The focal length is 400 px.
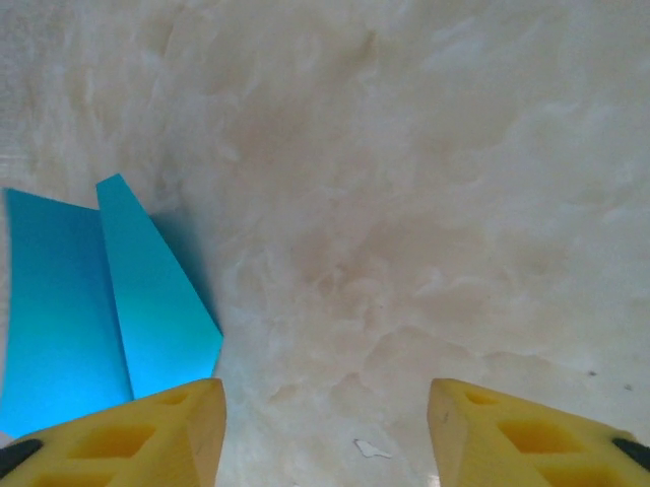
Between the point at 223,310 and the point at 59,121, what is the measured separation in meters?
0.259

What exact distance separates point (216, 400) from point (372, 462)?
9.8 cm

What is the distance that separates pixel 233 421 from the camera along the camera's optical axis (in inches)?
8.47

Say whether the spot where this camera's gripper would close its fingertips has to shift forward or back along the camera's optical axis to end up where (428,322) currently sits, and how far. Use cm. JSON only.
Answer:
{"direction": "forward", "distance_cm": 4.5}

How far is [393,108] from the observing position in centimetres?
14.0

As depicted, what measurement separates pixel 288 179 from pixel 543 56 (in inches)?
4.05

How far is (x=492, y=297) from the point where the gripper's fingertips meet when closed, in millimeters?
63

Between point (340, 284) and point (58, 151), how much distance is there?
319 millimetres

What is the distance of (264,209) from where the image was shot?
0.186 metres

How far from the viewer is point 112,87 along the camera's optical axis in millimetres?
273

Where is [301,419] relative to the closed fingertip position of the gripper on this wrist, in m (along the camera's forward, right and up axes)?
(0.089, -0.012, -0.043)

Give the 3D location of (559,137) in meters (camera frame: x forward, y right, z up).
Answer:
(0.109, 0.064, 0.030)

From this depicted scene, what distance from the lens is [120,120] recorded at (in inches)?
10.60

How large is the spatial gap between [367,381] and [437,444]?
7.1cm

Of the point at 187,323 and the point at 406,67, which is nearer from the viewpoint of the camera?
the point at 406,67

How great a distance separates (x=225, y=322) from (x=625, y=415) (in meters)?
0.170

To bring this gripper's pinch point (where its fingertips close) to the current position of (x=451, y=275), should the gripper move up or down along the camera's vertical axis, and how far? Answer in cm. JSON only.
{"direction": "up", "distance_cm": 2.6}

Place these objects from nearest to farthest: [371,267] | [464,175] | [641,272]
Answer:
[641,272] < [464,175] < [371,267]

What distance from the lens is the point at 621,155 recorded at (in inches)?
3.96

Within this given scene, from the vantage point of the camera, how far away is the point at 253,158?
0.617 feet

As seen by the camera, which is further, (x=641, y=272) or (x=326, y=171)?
(x=326, y=171)

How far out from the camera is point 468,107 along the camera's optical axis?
12.4cm

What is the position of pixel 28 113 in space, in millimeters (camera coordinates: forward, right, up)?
(388, -291, 133)

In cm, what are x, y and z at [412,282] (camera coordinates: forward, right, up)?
(14.1, 3.1, -1.2)

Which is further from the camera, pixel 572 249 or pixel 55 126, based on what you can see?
pixel 55 126

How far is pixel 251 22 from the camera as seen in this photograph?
0.182 meters

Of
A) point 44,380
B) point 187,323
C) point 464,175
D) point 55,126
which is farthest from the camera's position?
point 55,126
